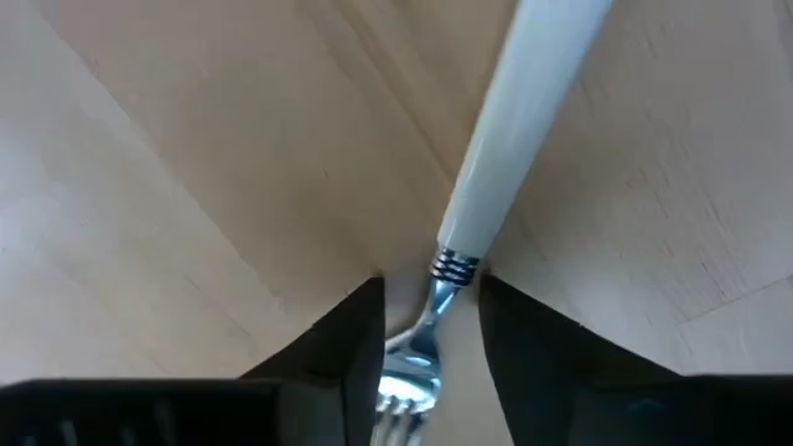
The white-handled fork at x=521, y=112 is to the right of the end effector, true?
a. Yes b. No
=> a
